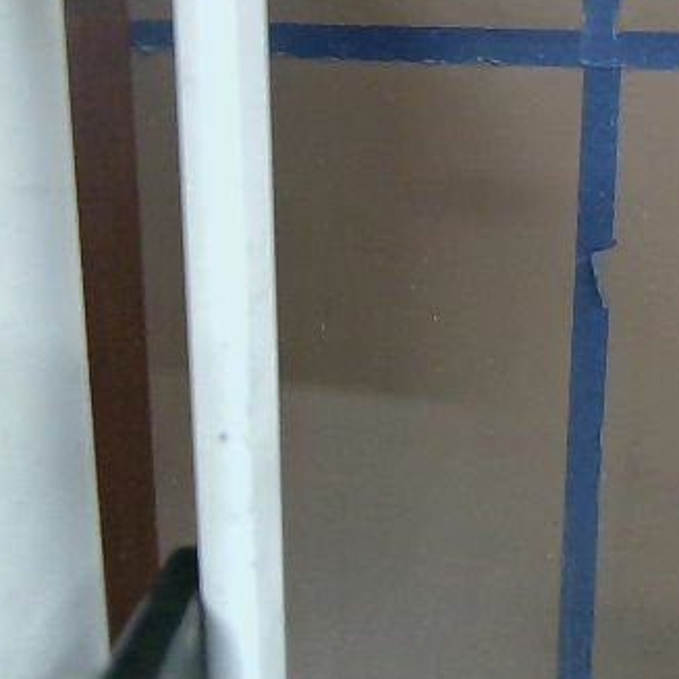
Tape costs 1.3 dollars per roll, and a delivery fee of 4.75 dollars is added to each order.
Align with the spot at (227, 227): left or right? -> Left
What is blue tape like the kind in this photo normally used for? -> Masking or marking off areas
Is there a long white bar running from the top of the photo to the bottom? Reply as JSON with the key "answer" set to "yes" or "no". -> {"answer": "yes"}
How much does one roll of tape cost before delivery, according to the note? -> One roll of tape costs 1.3 dollars.
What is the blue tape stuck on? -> The blue tape is stuck on a flat brownish surface.
